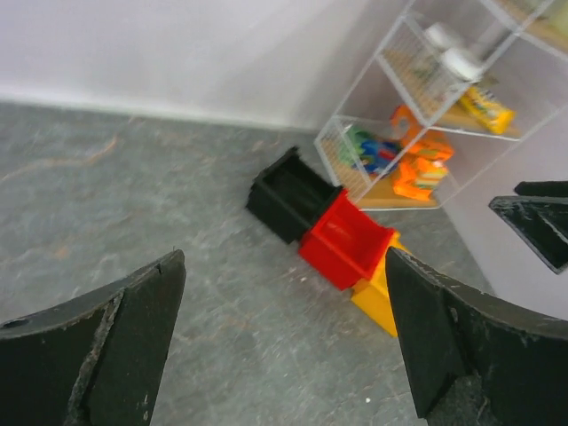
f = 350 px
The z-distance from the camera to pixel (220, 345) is 0.462 meters.
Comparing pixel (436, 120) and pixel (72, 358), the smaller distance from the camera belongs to pixel (72, 358).
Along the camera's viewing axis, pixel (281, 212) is 0.560 meters out.
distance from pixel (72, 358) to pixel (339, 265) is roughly 0.508 meters
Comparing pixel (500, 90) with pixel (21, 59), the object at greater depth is pixel (500, 90).
